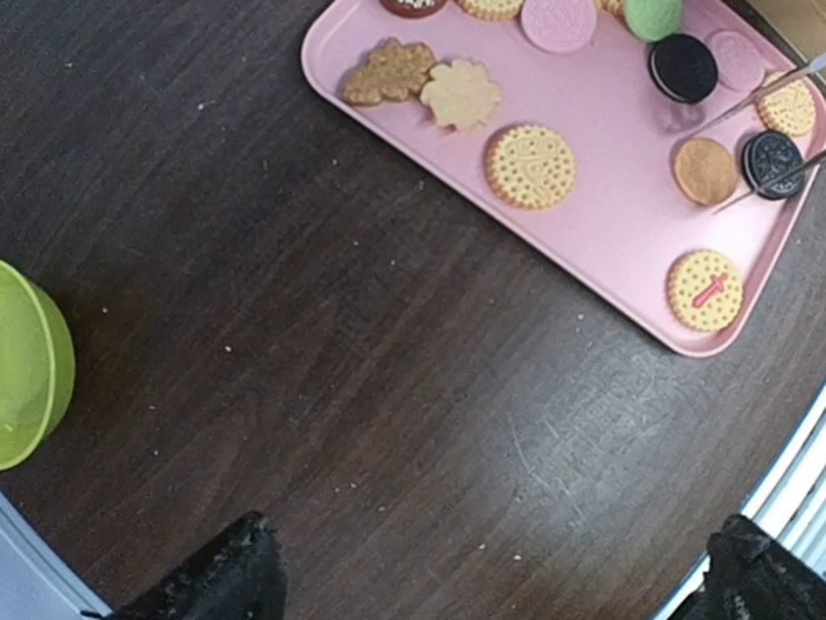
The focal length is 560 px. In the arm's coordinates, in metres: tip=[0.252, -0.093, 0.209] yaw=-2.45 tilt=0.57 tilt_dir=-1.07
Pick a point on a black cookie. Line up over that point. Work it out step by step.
Black cookie: pixel (770, 162)
Spot straight below the gripper: (446, 412)
Error right in the picture ~ 0.201 m
Error up in the picture ~ 0.149 m
Picture right, in the arm's axes = (cos(yaw), sin(yaw)) = (cos(-2.45), sin(-2.45)) = (-0.770, -0.638)
Picture up, in the arm's axes = (-sin(yaw), cos(yaw)) = (0.638, -0.770)
Move = error right * picture right + error up * picture up = 0.201 * (-0.770, -0.638) + 0.149 * (0.638, -0.770) = (-0.060, -0.243) m
Goal = tip + move = (0.252, -0.093) + (-0.060, -0.243) = (0.192, -0.336) m
Length of the move = sqrt((-0.060)**2 + (-0.243)**2) = 0.250 m
Lined up before the move (within 0.02 m)? 0.250 >= 0.02, so no
